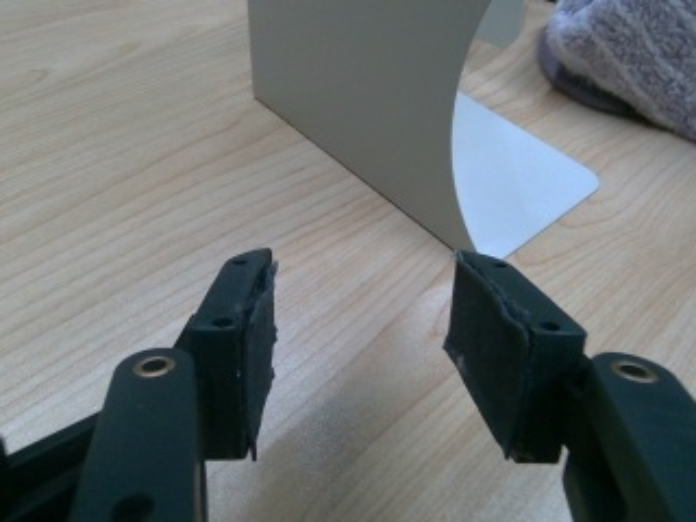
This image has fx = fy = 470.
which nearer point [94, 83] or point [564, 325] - Point [564, 325].
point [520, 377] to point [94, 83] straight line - 0.231 metres.
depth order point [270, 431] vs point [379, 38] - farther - Point [379, 38].
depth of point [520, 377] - 0.075 metres.
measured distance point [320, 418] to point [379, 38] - 0.114 metres.
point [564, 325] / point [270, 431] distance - 0.078 metres.
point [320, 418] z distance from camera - 0.125 metres.
